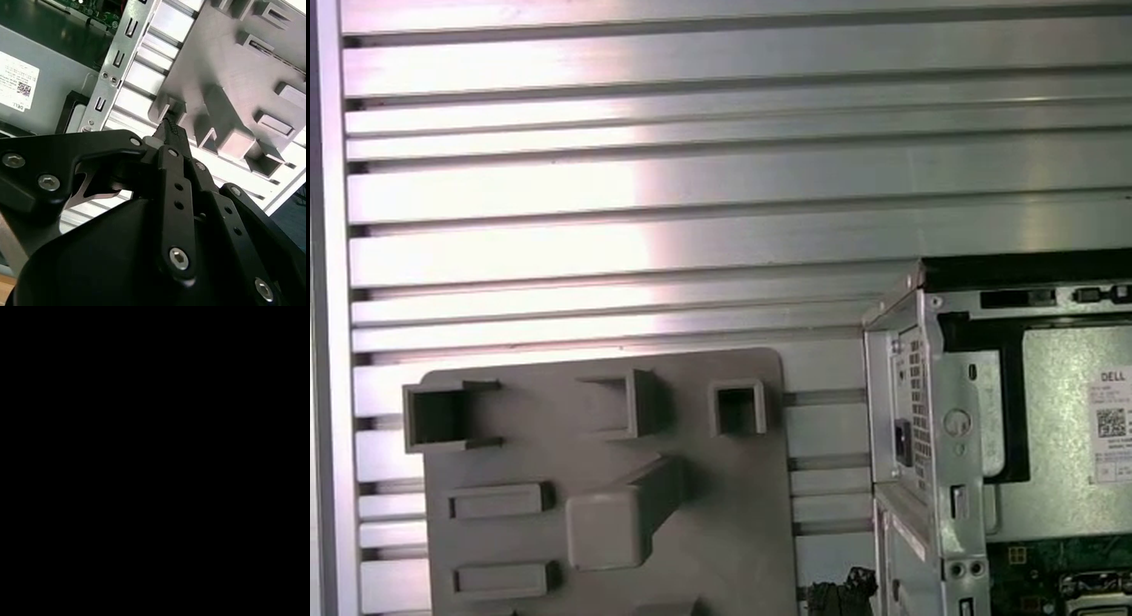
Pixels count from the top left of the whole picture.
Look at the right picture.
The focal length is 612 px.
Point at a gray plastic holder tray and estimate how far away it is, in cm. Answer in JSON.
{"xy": [727, 502], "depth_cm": 36.8}
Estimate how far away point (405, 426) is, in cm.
32.6
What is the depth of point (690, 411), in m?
0.37
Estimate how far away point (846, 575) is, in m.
0.38
